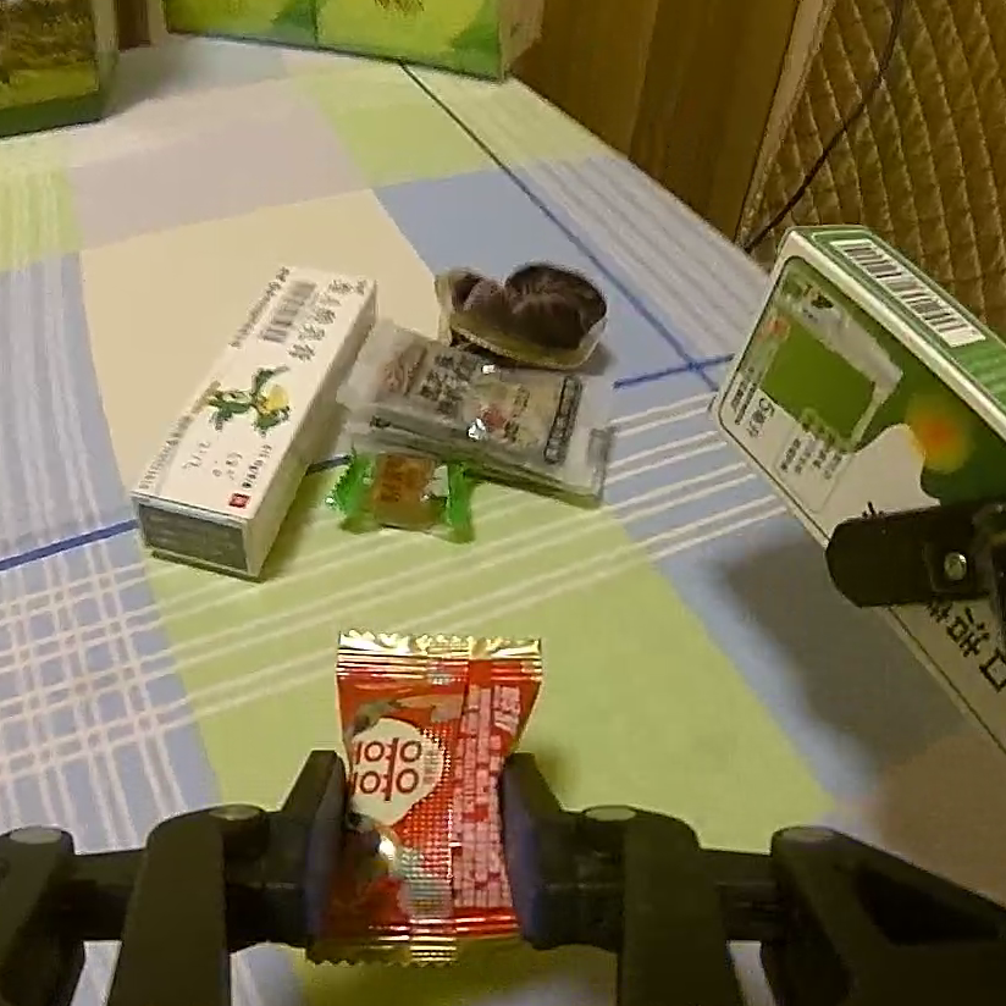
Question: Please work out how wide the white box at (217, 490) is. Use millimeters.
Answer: 42 millimeters

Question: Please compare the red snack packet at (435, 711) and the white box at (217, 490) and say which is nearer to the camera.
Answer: The red snack packet

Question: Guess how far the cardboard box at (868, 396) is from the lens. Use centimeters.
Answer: 17.4 centimeters

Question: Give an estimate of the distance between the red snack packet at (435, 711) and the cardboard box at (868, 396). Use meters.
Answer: 0.111 meters

